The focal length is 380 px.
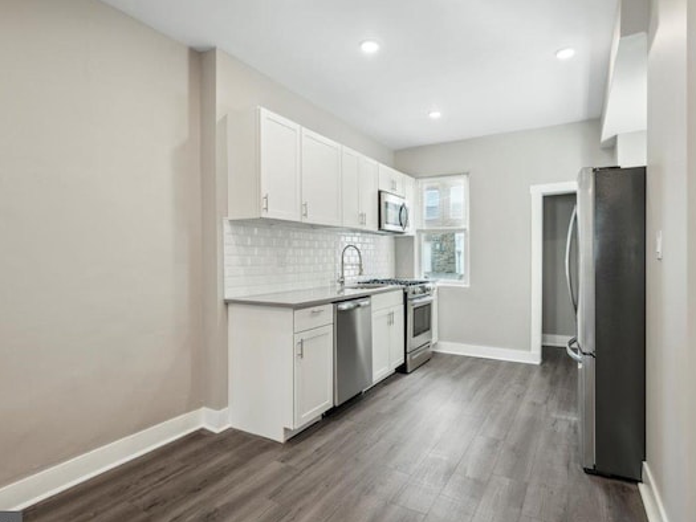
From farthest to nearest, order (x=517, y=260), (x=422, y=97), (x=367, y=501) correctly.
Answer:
(x=517, y=260), (x=422, y=97), (x=367, y=501)

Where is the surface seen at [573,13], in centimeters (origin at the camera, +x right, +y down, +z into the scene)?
(146, -159, 244)

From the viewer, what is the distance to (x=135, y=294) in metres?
2.54

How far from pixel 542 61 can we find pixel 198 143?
281 cm

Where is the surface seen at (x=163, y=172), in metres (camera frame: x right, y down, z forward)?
(-1.29, -0.62, 2.72)

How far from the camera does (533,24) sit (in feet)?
8.39

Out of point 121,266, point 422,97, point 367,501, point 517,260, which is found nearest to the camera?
point 367,501

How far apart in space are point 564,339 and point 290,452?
457 centimetres

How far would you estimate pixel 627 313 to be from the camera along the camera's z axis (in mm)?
2189

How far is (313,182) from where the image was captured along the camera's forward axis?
3324 millimetres

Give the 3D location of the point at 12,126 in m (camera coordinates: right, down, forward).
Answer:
(-1.72, -0.69, 2.01)

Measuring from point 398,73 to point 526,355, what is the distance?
353 cm

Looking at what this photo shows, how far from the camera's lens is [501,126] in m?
4.57

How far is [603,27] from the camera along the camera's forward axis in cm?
257

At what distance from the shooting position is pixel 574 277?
16.4ft

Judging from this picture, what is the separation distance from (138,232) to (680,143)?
9.46 feet

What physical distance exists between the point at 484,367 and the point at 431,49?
3.38 meters

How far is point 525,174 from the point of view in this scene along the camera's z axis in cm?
467

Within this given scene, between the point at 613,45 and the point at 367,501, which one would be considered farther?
the point at 613,45

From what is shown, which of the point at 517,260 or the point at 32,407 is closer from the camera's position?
the point at 32,407

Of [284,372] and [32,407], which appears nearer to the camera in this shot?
[32,407]

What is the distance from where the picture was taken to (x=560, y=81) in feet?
11.1

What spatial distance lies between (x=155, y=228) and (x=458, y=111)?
323 centimetres
